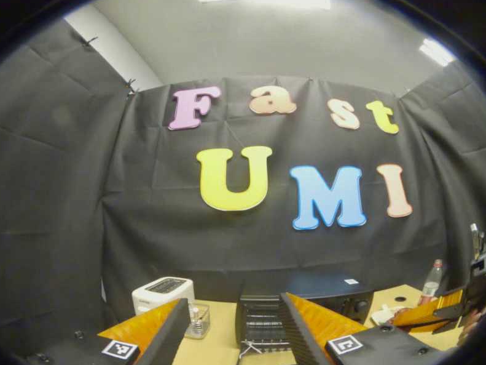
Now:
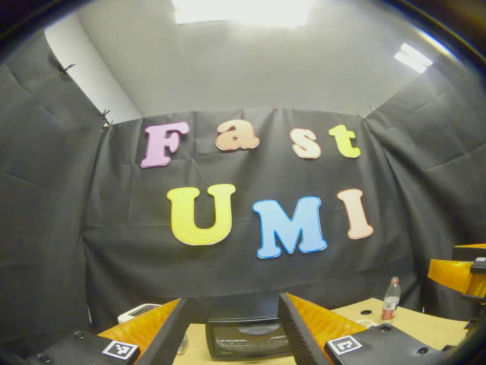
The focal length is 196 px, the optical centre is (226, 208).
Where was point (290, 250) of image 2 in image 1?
[329, 223]
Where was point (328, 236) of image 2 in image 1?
[368, 210]
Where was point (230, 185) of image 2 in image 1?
[266, 148]
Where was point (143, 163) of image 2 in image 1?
[171, 125]
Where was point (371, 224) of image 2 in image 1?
[410, 203]
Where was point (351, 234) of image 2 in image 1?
[390, 212]
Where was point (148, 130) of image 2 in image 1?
[177, 94]
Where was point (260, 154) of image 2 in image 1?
[297, 120]
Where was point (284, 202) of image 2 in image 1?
[323, 169]
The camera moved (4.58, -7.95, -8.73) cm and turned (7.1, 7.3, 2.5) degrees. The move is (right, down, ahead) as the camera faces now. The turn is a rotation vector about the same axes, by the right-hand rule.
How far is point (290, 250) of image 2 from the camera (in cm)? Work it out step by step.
Same point in image 1: (329, 223)
Lens distortion: too large to triangulate
Depth by eye: about 91.2 cm
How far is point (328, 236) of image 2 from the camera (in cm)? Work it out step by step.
Same point in image 1: (368, 210)
Lens distortion: too large to triangulate
Depth by eye: about 92.6 cm
